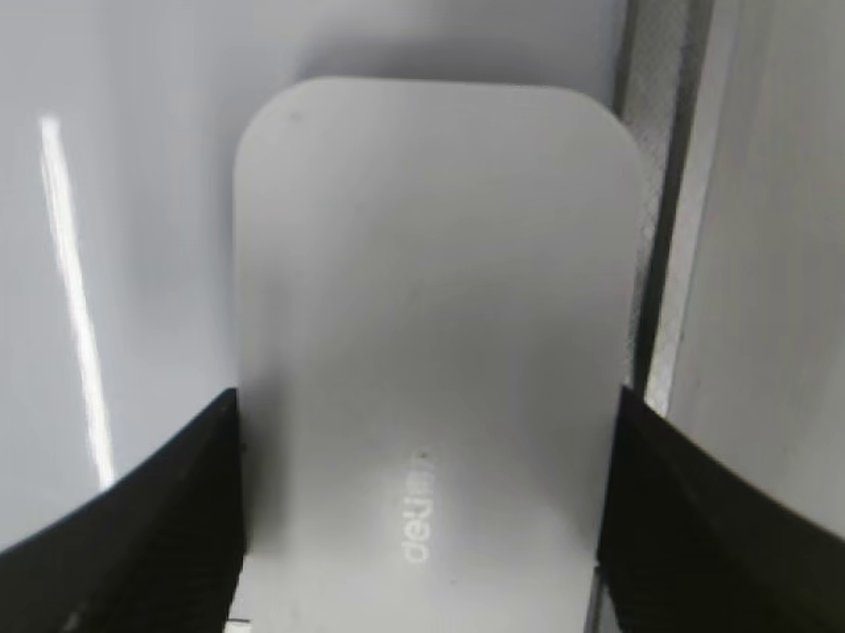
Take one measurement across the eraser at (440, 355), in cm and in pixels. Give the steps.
True size ≈ 6.1 cm
Edge pixels: (239, 355), (625, 355)
Apparent size = 625 − 239 = 386 px
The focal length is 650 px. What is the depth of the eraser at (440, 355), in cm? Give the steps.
Depth = focal length × true size / apparent size = 650 × 6.1 / 386 = 10.3 cm
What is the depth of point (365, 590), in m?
0.110
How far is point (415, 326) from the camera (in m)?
0.099
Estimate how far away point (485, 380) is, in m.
0.101
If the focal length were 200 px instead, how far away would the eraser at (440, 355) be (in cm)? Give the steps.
Depth = focal length × true size / apparent size = 200 × 6.1 / 386 = 3.2 cm
